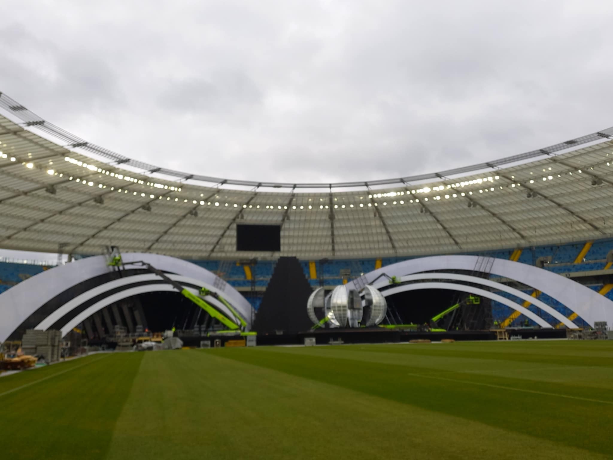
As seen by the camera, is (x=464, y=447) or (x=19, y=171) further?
(x=19, y=171)

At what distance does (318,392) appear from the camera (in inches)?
431

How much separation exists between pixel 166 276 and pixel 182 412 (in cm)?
5352

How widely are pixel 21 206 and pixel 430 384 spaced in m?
67.5

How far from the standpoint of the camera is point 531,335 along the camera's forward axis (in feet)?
164

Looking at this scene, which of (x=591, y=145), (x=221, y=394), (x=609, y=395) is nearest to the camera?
(x=609, y=395)

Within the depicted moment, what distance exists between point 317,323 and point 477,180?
33975 millimetres

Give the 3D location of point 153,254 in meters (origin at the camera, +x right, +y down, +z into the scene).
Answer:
(-18.80, 2.95, 60.62)

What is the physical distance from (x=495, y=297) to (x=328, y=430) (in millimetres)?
63172

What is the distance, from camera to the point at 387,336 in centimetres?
4847

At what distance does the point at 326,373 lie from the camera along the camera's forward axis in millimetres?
15383

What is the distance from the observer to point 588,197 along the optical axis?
68.9 meters

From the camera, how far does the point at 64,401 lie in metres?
11.0

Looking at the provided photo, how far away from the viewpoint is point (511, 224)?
3142 inches

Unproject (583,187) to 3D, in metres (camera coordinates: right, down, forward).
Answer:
(37.42, -5.76, 66.75)

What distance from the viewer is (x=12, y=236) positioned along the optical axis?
71875mm

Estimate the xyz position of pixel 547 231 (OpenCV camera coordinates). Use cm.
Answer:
(3858, 17, 7925)

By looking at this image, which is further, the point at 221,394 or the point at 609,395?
the point at 221,394

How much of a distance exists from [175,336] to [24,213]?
3229cm

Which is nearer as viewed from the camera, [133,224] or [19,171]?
[19,171]

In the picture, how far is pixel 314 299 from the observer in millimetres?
53750

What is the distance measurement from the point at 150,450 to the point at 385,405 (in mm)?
4248

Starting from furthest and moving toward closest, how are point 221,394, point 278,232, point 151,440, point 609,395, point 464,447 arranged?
point 278,232 → point 221,394 → point 609,395 → point 151,440 → point 464,447
